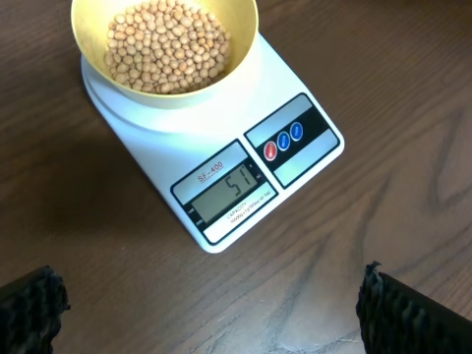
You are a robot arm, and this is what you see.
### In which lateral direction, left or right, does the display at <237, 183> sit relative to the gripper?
right

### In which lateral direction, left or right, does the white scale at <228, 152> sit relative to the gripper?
right

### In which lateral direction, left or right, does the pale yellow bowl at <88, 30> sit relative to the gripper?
left

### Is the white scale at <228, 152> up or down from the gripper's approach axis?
down

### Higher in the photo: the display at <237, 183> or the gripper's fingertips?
The display at <237, 183>

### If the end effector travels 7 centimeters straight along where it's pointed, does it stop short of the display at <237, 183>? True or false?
True

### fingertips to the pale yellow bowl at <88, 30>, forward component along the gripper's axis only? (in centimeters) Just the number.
15.7

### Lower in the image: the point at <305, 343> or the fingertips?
The point at <305, 343>

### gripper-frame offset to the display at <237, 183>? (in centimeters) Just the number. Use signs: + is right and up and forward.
1.7, -4.1, 15.0

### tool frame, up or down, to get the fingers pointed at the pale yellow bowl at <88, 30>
up

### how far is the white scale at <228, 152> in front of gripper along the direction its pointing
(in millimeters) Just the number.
162

